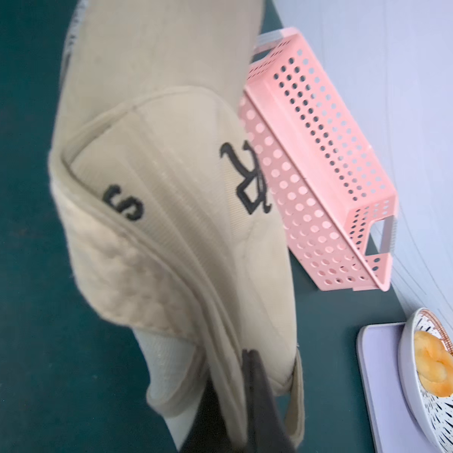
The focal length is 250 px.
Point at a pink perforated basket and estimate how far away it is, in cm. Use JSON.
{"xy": [331, 187], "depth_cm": 46.4}
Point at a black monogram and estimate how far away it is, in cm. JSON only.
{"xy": [114, 189], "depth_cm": 7.1}
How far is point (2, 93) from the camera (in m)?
0.191
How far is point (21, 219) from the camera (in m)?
0.175
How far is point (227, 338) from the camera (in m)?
0.075
